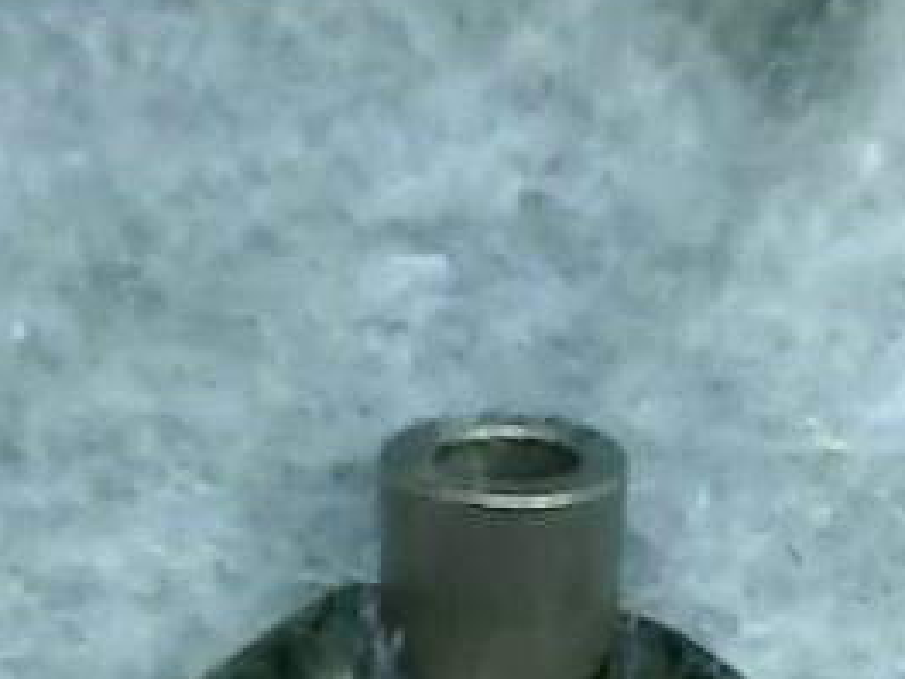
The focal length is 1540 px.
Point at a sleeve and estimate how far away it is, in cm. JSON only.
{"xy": [495, 656], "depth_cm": 10.9}
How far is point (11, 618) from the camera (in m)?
0.126
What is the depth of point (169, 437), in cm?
12.0
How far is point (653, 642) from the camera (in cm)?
11.7
